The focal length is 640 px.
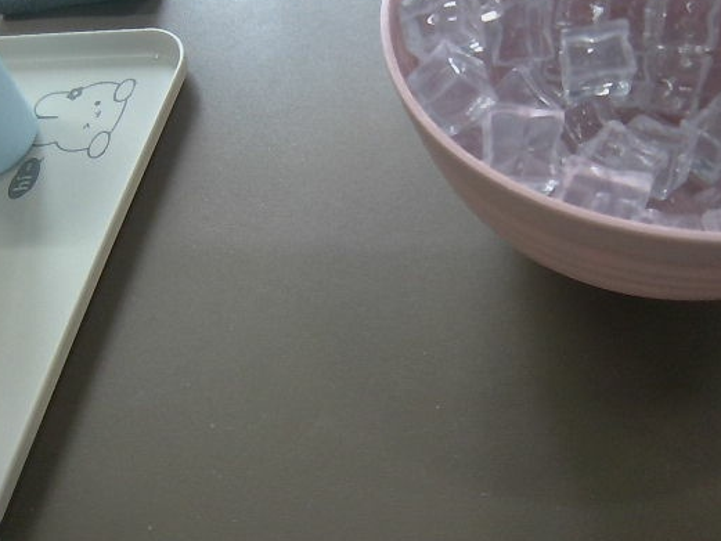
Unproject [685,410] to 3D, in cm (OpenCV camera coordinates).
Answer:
(11.5, 5.0, 22.9)

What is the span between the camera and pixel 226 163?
332mm

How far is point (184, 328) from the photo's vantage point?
0.939ft

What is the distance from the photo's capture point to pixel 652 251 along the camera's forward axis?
0.537ft

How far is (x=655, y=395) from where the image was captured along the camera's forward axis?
0.233 meters

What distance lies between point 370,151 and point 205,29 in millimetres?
151

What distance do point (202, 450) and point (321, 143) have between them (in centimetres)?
16.0

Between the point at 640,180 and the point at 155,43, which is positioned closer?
the point at 640,180

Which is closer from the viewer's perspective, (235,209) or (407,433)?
(407,433)

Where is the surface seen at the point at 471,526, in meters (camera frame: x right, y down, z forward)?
(0.038, 0.089, 0.223)

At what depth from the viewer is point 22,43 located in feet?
1.331

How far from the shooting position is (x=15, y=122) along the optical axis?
34.9 centimetres

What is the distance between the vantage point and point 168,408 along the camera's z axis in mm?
268

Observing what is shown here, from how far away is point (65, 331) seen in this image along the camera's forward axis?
287mm

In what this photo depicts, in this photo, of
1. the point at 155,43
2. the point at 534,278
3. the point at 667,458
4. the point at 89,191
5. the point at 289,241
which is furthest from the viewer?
the point at 155,43

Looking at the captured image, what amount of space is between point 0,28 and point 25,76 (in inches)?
2.81

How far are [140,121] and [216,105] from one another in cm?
4.3

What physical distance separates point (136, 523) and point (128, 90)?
242 mm

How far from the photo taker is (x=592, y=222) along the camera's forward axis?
0.535 feet

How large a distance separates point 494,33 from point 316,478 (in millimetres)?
178

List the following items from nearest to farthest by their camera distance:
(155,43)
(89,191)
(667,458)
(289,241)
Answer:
(667,458)
(289,241)
(89,191)
(155,43)

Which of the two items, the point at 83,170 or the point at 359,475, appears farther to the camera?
the point at 83,170

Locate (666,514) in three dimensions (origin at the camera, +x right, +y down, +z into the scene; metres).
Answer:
(0.101, 0.081, 0.213)
